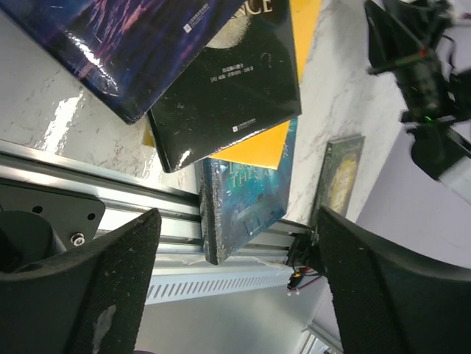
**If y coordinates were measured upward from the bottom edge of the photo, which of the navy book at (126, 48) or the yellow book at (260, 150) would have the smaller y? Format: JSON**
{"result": "the yellow book"}

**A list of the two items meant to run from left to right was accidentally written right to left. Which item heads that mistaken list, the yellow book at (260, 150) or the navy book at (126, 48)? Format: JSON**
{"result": "the yellow book"}

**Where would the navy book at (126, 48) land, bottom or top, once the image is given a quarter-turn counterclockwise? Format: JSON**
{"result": "bottom"}

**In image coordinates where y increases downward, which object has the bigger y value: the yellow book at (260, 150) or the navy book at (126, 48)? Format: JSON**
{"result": "the yellow book"}

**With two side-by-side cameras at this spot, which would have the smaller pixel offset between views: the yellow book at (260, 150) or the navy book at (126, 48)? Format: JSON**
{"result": "the yellow book"}

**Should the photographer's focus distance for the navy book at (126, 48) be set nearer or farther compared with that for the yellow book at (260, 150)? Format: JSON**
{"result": "nearer"}

